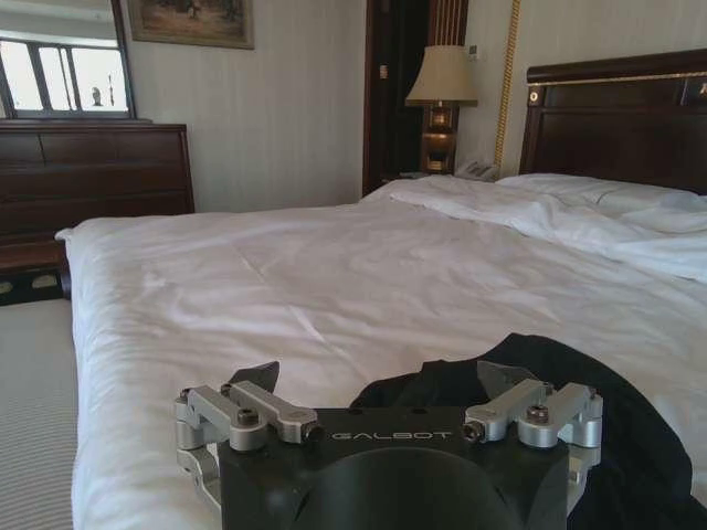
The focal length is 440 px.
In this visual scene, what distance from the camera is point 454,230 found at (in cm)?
126.5

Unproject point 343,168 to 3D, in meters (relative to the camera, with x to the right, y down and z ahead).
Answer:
(-0.104, -0.899, 3.791)

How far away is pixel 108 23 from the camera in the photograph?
8.682 feet

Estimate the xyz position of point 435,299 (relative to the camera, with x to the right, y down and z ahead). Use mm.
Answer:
(149, 52, 802)

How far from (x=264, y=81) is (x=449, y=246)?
271.3 cm

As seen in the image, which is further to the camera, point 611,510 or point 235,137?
point 235,137

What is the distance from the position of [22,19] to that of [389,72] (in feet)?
7.970

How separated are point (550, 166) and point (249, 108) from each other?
7.146 feet

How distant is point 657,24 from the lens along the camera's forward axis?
176.1 cm

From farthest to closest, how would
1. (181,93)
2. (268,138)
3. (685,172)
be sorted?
(268,138) > (181,93) > (685,172)

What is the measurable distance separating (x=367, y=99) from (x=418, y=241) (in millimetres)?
2807

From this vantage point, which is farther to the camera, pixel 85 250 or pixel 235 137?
pixel 235 137

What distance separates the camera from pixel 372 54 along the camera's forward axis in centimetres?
347.4

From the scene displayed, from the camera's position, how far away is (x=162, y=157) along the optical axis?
263.4 centimetres

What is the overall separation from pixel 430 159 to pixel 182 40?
184.6 cm

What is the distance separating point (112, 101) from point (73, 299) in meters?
2.258

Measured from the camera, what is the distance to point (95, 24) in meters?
2.618

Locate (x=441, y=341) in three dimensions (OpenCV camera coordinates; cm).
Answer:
(13.2, 10.7, 66.3)

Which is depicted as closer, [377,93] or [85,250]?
[85,250]

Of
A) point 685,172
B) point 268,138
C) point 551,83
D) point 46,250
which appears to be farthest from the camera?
point 268,138

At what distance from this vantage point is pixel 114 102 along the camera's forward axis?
2.785 m

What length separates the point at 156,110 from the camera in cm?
294.8

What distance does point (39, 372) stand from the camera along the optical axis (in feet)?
2.833
